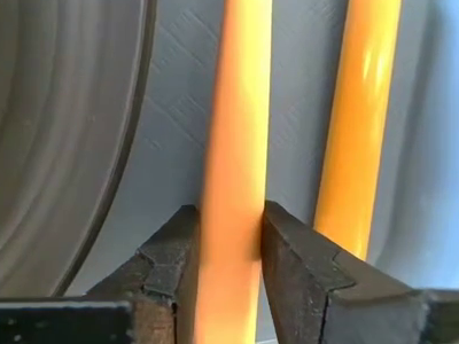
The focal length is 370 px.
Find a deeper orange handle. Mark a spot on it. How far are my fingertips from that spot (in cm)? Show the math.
Where the fingertips would meet: at (230, 219), depth ≈ 10.9 cm
Deeper orange handle: at (234, 193), depth ≈ 9.2 cm
Forward = object depth - fingertip depth = 9.2 - 10.9 = -1.7 cm
Right of the fingertips ≈ -0.1 cm
Down from the fingertips ≈ -0.9 cm
Total distance = √(forward² + right² + down²) = √((-1.7)² + (-0.1)² + (-0.9)²) = 1.9 cm
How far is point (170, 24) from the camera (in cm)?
10.0
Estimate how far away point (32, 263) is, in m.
0.12
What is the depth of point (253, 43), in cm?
9.0
